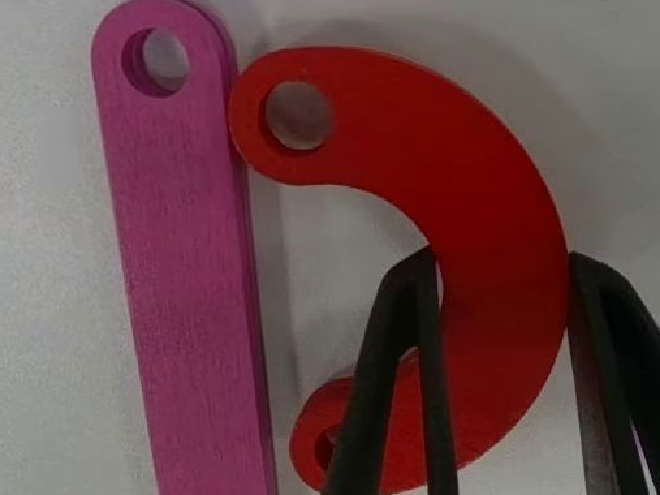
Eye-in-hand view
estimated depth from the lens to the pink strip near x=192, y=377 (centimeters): 13
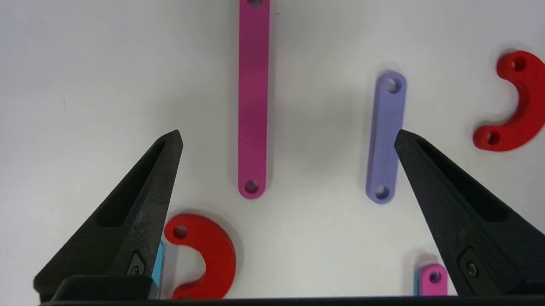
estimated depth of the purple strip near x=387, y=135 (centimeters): 18
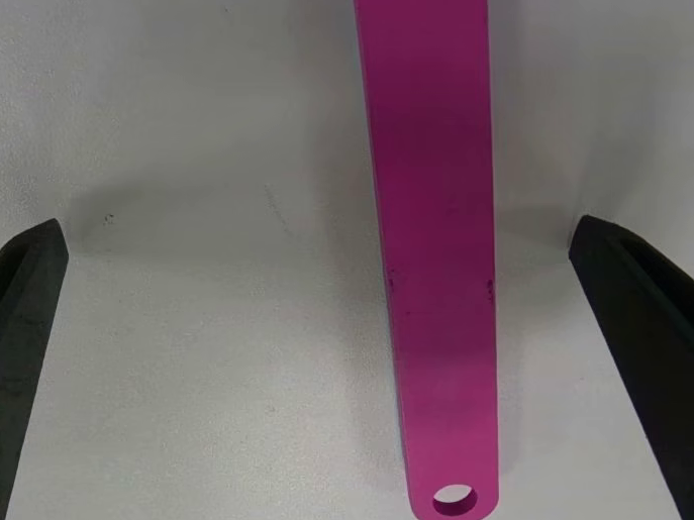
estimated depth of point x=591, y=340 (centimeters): 14
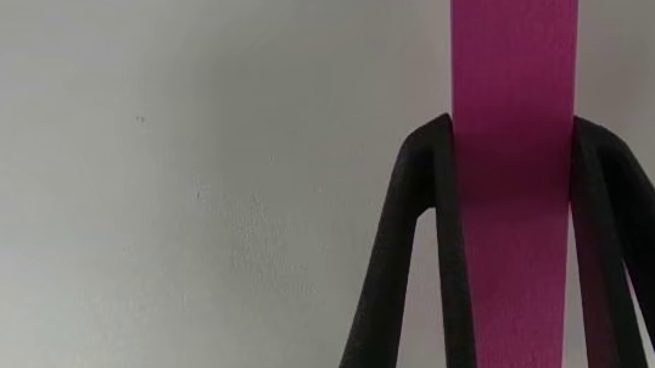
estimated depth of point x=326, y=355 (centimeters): 16
